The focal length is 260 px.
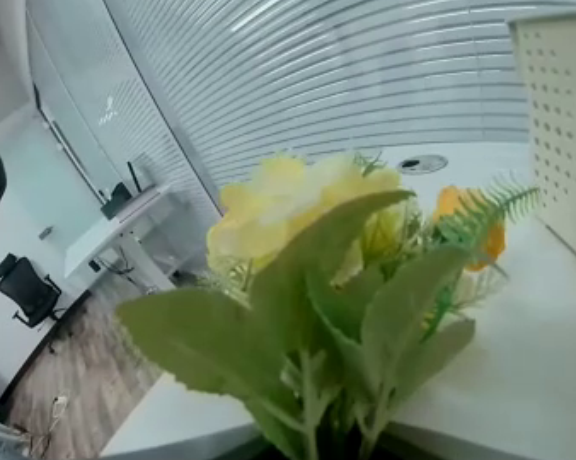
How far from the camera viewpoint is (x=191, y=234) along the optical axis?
149.7 cm

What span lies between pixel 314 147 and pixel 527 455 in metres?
0.61

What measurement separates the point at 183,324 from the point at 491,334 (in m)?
0.15

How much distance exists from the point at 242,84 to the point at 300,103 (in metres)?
0.17

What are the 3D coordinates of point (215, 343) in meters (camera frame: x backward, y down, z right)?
(-0.075, 0.034, -0.023)

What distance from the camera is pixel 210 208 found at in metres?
1.12

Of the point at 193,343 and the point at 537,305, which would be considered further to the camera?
the point at 537,305

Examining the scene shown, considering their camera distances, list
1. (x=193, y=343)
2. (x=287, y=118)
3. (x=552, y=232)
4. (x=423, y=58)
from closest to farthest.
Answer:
(x=193, y=343)
(x=552, y=232)
(x=423, y=58)
(x=287, y=118)

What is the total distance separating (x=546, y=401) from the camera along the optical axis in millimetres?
62

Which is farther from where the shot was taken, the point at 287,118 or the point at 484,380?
the point at 287,118

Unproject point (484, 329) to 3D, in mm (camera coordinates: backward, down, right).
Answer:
(-108, 51, 108)

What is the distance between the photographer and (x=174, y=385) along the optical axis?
0.18 m

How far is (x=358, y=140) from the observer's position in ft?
1.65

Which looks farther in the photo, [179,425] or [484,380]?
[179,425]

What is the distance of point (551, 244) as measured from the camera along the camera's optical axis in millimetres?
128

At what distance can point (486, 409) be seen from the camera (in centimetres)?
7.5

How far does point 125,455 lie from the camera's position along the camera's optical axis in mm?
140

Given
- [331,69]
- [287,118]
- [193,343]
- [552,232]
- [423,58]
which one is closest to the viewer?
[193,343]

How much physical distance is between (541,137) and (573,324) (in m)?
0.12

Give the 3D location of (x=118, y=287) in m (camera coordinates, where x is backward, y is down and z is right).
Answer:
(-2.664, 0.539, -1.897)

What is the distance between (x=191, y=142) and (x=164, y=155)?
262mm

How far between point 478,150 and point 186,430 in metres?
0.44

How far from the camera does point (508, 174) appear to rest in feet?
0.72
